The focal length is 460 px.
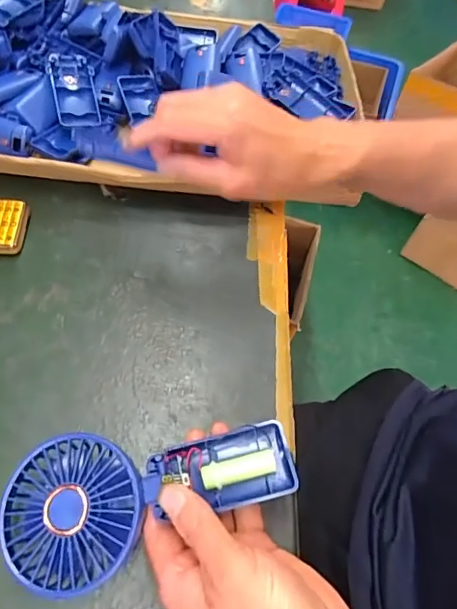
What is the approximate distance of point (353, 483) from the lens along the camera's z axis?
16.88 inches

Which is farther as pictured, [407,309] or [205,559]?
[407,309]

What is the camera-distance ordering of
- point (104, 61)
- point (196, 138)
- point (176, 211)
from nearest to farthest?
point (196, 138)
point (176, 211)
point (104, 61)

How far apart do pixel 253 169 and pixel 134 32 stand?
1.004 feet

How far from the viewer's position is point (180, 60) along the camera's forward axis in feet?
1.676

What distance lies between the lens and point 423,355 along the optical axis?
125.3cm

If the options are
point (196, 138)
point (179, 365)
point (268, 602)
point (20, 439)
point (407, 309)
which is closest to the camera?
point (268, 602)

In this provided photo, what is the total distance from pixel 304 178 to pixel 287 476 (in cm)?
21.0

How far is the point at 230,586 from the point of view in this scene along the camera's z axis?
0.250 m

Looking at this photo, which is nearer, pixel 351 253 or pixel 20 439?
pixel 20 439

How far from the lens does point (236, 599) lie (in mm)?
246

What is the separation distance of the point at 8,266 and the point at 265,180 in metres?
0.254

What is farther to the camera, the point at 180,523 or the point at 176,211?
the point at 176,211

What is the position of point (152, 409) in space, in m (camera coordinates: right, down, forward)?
(-0.060, 0.082, 0.366)

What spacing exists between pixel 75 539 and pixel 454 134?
409 mm

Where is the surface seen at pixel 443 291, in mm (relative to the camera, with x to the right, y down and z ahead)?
(638, -44, 1403)

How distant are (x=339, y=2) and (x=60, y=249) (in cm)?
233.0

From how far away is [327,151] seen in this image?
33.2 cm

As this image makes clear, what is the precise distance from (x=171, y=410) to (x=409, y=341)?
3.478 ft

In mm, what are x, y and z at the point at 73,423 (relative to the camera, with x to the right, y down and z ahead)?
(-121, 92, 357)

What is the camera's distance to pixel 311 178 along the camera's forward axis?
13.65 inches

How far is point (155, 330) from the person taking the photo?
0.401 m

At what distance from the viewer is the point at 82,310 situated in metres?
0.402
